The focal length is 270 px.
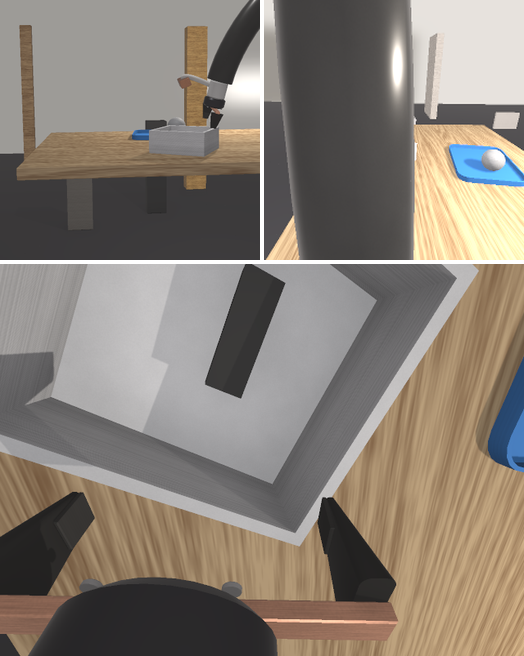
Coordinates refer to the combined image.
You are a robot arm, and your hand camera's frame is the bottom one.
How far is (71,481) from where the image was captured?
0.179 m

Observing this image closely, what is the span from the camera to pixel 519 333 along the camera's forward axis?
0.197 metres

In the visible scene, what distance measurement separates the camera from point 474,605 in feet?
1.058

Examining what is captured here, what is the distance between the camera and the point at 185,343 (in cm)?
15.8

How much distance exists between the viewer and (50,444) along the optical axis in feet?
0.376

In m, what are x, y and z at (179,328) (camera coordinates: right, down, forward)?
(-0.047, -0.076, 0.154)

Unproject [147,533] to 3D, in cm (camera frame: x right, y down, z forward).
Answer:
(-8.7, 5.6, 20.5)

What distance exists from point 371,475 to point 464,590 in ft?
0.701

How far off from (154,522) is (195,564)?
5.3 cm

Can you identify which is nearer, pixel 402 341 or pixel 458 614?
pixel 402 341

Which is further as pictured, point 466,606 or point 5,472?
point 466,606

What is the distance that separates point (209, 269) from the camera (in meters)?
0.146

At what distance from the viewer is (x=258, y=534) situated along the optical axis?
22.4 centimetres

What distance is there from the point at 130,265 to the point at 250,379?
0.085 metres

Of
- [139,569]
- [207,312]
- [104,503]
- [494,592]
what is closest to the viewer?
[207,312]

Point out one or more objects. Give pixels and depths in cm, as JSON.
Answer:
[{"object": "block", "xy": [244, 330], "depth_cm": 14.3}, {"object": "bin", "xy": [149, 358], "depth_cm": 15.7}]

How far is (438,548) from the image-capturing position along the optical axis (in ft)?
0.891

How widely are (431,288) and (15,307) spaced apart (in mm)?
175
